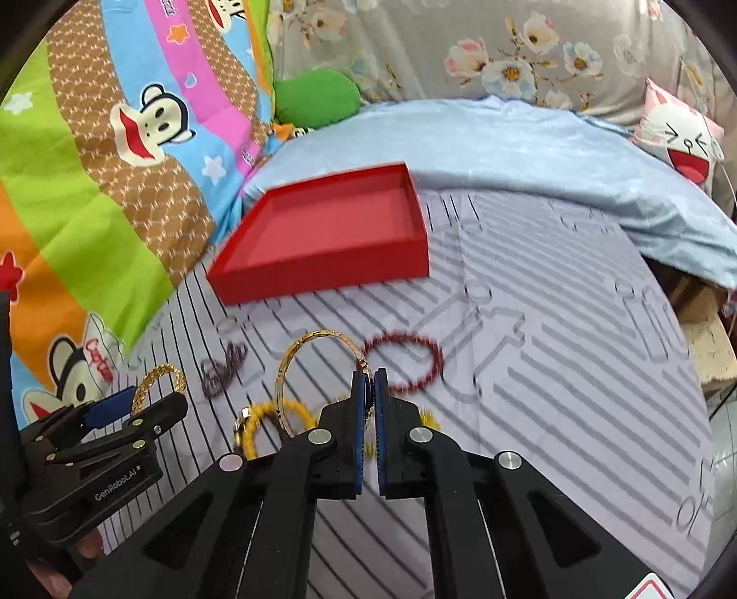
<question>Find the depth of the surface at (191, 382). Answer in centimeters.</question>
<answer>24.3</answer>
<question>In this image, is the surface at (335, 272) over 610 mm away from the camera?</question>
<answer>Nope</answer>
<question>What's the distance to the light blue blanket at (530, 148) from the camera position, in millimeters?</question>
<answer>451</answer>
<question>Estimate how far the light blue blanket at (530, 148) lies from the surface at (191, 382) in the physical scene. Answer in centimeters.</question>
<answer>68.8</answer>
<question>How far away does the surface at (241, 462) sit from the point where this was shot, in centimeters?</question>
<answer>6.3</answer>
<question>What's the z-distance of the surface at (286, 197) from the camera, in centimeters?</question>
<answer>45.6</answer>
